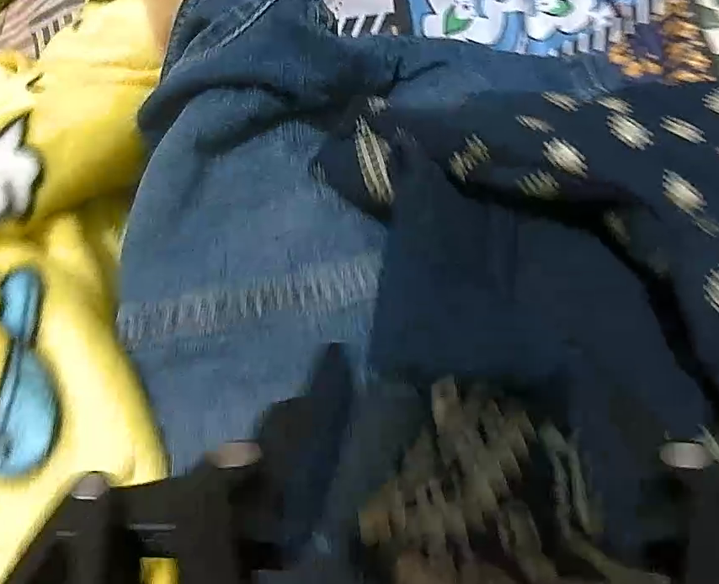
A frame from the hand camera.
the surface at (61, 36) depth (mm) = 227
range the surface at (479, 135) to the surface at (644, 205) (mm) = 59
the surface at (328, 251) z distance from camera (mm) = 187
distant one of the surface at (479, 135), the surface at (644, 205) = surface at (479, 135)
